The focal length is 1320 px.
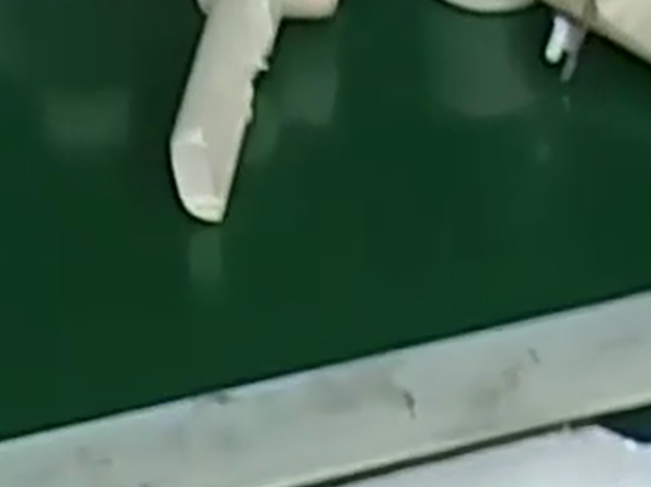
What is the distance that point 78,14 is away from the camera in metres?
0.76

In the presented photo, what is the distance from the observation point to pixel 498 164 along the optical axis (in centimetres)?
54.5

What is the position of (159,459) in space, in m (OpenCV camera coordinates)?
(-0.051, 0.066, 0.398)

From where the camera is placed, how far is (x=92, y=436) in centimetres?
40.4

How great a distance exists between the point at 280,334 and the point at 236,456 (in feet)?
0.44

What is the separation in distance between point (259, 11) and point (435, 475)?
0.21 metres

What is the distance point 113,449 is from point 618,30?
0.810 feet

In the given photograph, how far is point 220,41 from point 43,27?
291 millimetres

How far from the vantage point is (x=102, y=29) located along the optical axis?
762 mm

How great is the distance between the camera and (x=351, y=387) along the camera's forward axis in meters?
0.41

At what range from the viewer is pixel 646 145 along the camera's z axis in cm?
51.6

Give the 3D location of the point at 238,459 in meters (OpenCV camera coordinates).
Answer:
(-0.027, 0.066, 0.401)

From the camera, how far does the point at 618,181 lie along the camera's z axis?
0.52 metres

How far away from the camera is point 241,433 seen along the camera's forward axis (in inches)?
16.02

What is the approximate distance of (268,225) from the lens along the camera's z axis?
21.30 inches

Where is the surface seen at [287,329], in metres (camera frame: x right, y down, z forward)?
(-0.015, 0.035, 0.535)

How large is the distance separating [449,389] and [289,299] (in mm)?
137
